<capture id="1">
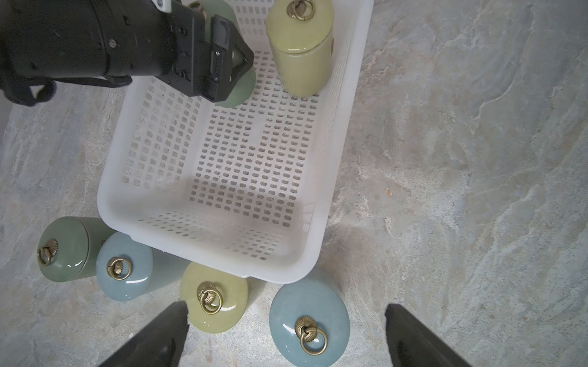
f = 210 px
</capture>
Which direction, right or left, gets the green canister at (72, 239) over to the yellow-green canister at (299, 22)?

Right.

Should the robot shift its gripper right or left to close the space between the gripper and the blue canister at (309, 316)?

Right.

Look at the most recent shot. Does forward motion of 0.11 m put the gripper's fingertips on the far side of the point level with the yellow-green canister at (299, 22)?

No.

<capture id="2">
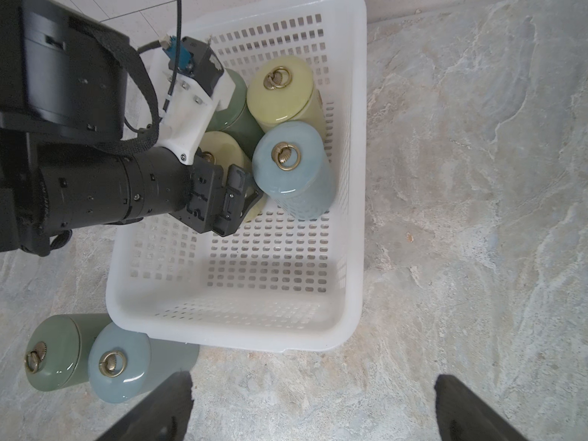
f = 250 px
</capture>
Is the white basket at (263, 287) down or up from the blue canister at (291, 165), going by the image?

Down.

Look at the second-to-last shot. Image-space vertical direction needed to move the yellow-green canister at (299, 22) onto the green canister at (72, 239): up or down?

Down.

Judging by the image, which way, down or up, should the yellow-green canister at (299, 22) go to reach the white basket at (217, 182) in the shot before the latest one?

Down.

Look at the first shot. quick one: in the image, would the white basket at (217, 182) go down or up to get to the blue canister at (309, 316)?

Down.

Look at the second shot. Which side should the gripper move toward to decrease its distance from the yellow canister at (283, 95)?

Left.

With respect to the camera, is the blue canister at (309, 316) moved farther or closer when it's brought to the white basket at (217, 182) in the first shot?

Farther.

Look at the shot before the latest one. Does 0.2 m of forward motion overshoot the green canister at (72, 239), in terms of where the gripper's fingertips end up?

Yes.

